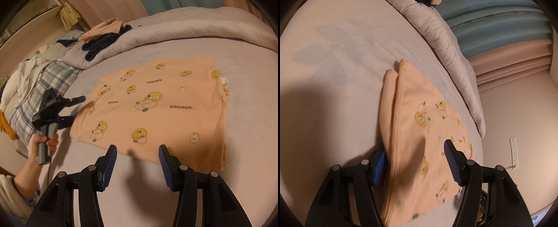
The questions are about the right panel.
camera-to-peach garment at (x=419, y=104) distance: 15.6cm
lens-to-point at (x=431, y=90) distance: 20.5cm
the point at (x=368, y=145) vs the point at (x=375, y=57) farther: the point at (x=375, y=57)
depth excess of the point at (x=451, y=24) over the point at (x=466, y=82): 35.0cm
